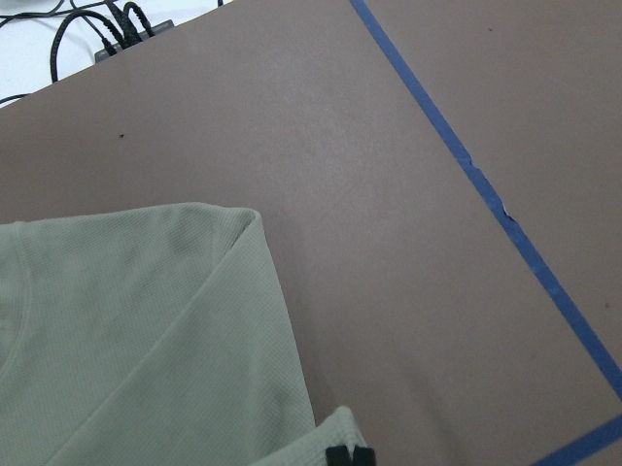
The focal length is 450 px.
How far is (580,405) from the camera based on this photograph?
10.01 inches

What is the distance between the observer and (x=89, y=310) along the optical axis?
0.991 ft

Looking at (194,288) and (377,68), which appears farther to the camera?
(377,68)

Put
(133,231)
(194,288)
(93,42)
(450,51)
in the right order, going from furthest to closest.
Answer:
1. (93,42)
2. (450,51)
3. (133,231)
4. (194,288)

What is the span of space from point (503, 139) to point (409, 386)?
181mm

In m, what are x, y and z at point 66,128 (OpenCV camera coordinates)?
(-0.195, -0.082, 0.356)

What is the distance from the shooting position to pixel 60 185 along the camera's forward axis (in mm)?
338

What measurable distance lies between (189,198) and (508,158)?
8.89 inches

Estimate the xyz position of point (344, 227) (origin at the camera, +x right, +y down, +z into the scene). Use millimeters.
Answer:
(22, -3, 304)

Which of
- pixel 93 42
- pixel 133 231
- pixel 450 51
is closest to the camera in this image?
pixel 133 231

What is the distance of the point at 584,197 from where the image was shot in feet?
0.97

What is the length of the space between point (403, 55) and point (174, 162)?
0.19 meters

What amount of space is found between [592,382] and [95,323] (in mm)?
309

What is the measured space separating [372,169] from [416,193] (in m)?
0.04

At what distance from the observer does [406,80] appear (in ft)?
1.11

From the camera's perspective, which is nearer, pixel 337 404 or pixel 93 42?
pixel 337 404

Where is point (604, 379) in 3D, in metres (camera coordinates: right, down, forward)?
(0.168, 0.085, 0.258)

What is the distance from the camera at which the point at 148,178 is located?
1.090 ft

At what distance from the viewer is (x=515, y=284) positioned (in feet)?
0.92

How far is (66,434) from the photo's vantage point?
0.28 m

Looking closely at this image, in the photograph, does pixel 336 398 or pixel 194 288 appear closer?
pixel 336 398

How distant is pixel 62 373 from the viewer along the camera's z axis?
0.29m

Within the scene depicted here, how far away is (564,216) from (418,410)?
15.6cm
